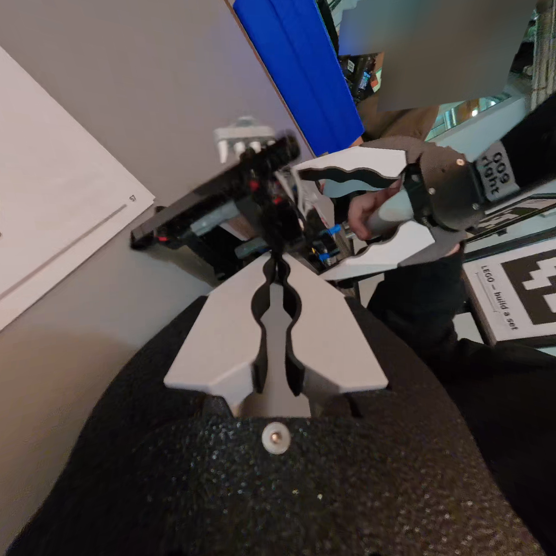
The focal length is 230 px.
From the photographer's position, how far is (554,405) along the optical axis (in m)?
0.207

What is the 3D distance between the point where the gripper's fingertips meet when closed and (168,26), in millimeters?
223

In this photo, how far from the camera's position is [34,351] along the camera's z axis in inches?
2.96

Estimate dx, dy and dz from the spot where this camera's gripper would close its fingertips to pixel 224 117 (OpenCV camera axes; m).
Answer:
(-0.052, -0.141, 0.073)

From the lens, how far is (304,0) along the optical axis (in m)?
0.334

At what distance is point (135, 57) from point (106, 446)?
217mm

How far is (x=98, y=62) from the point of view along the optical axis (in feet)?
0.423

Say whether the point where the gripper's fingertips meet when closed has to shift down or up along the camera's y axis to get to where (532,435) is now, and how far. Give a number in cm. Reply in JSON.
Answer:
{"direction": "down", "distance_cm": 14.4}

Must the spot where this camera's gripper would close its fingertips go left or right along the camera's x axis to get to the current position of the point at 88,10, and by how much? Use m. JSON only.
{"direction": "left", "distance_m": 0.110}

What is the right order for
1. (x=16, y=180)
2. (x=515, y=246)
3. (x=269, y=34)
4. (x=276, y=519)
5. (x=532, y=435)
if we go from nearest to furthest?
(x=276, y=519) → (x=16, y=180) → (x=532, y=435) → (x=269, y=34) → (x=515, y=246)

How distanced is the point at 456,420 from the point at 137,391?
0.081m

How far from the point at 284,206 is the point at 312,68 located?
431mm

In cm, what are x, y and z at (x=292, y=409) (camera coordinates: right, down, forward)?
(1.1, 9.6, 17.1)

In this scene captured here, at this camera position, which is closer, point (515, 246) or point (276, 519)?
point (276, 519)

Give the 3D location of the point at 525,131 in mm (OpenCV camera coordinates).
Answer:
(158, -94, 149)

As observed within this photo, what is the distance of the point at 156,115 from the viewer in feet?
0.502

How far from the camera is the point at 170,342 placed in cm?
7.7

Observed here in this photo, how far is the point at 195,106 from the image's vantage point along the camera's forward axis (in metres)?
0.193

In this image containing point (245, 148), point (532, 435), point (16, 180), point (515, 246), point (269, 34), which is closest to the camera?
point (16, 180)

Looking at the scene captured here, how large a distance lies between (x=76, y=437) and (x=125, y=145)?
0.135m

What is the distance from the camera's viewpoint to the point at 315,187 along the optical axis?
16.13 inches

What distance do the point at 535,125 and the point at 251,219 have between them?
7.36 inches

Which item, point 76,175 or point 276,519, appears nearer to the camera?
point 276,519

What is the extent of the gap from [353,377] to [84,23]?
8.77 inches

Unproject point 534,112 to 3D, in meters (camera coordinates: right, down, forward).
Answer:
(0.155, -0.100, 0.141)

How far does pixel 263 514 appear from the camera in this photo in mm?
40
